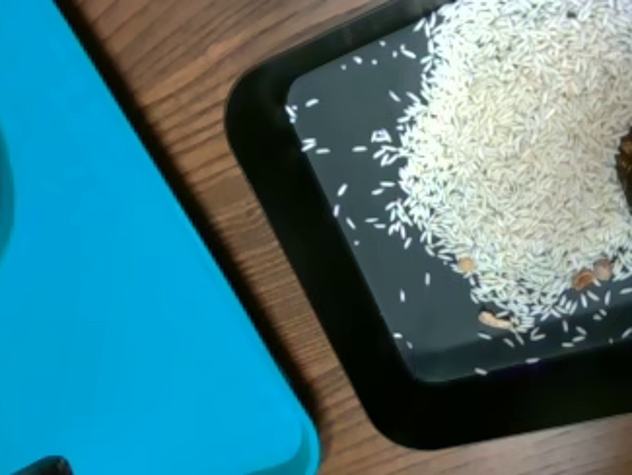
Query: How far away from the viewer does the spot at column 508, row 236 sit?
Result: 275 millimetres
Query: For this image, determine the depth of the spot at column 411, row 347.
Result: 316 millimetres
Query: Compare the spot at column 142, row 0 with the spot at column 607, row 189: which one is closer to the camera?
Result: the spot at column 607, row 189
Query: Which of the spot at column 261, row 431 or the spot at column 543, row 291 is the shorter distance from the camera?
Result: the spot at column 543, row 291
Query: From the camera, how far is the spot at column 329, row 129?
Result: 286 millimetres
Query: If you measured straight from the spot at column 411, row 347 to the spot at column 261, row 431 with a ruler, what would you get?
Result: 114 millimetres
